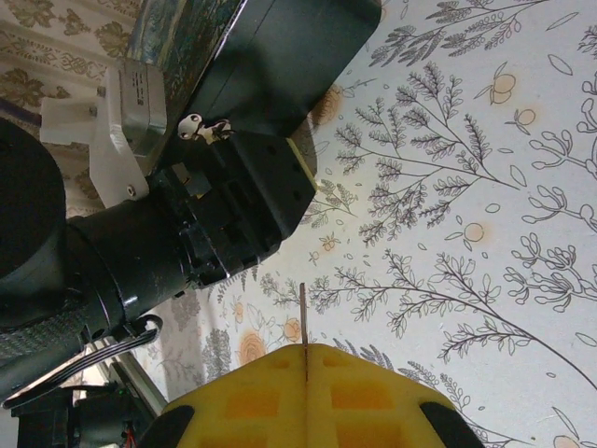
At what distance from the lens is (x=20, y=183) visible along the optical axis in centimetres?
10.8

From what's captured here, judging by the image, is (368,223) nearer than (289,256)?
Yes

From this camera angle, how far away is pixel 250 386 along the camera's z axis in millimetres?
70

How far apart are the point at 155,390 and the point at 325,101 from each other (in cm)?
40.5

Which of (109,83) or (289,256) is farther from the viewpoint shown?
(289,256)

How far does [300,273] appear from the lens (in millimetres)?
261

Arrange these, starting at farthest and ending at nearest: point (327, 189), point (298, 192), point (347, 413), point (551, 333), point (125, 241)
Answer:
point (327, 189)
point (298, 192)
point (125, 241)
point (551, 333)
point (347, 413)

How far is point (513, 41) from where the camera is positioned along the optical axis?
165 millimetres

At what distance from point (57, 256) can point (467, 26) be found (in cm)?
20.9

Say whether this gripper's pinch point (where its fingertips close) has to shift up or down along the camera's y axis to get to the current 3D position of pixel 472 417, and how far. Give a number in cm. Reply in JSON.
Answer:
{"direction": "down", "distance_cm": 5.2}

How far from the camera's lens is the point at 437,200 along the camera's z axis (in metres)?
0.186

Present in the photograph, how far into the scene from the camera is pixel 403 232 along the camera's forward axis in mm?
200

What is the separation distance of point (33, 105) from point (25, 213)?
701 millimetres

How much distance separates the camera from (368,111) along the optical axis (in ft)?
0.742

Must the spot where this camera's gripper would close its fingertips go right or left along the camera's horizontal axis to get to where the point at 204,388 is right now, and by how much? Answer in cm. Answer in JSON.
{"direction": "left", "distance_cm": 2.0}

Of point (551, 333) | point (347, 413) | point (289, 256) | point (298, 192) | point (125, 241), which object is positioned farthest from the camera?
point (289, 256)

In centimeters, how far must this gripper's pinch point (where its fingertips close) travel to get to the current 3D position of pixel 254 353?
21.7

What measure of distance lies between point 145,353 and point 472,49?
1.624 feet

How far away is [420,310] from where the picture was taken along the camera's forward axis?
188mm

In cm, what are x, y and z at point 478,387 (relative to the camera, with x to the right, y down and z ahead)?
(8.0, 7.4, 16.2)

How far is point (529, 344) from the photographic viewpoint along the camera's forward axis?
0.149m

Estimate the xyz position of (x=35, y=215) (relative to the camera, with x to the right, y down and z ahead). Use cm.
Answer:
(-8.1, -0.3, 11.0)

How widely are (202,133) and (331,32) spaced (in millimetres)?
104

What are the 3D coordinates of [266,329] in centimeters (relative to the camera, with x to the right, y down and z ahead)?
(-2.7, 8.3, 28.6)

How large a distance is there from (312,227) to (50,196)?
168 mm

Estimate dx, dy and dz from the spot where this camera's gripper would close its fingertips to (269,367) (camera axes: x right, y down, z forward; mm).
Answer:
(-8, -5, -16)

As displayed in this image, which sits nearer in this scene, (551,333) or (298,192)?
(551,333)
